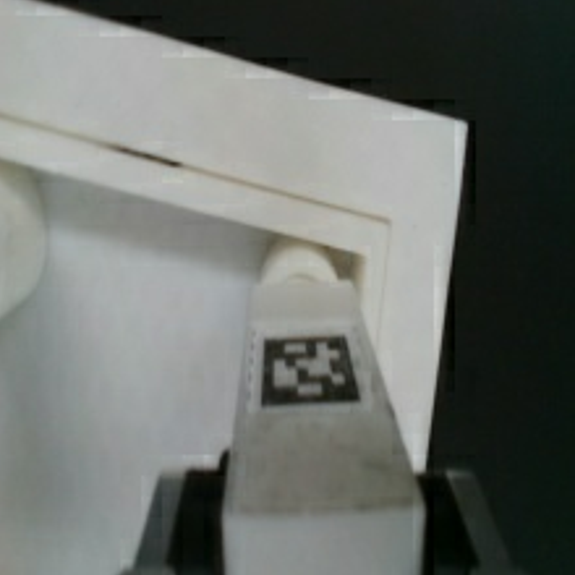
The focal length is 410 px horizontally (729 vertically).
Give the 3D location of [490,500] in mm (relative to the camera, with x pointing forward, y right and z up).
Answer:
(173, 85, -50)

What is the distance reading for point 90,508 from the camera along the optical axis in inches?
6.96

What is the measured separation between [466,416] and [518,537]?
0.128ft

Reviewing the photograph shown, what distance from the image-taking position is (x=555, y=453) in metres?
0.170

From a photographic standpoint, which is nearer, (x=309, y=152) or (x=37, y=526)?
(x=309, y=152)

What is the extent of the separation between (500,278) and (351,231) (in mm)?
70

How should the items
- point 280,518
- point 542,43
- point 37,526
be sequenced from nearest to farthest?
point 280,518
point 542,43
point 37,526

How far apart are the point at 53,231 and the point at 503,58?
0.573 ft

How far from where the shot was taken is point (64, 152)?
0.436 feet

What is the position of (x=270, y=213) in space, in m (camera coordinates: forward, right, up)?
(0.133, -0.005, 0.014)

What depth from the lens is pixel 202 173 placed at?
0.433 ft

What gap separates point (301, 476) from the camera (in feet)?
0.224

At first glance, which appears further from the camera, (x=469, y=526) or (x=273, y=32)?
(x=273, y=32)

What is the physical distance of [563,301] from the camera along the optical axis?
0.532 ft

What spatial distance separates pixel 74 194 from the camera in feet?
0.527

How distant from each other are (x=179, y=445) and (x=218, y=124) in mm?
82

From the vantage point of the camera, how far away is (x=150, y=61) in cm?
12.8

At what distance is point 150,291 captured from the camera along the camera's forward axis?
165 millimetres

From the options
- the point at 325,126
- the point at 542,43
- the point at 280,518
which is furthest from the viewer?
the point at 542,43

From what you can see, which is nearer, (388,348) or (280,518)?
(280,518)

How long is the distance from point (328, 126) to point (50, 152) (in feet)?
0.290

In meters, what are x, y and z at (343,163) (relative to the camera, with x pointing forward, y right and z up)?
(0.130, 0.018, 0.022)

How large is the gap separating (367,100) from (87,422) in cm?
13.2
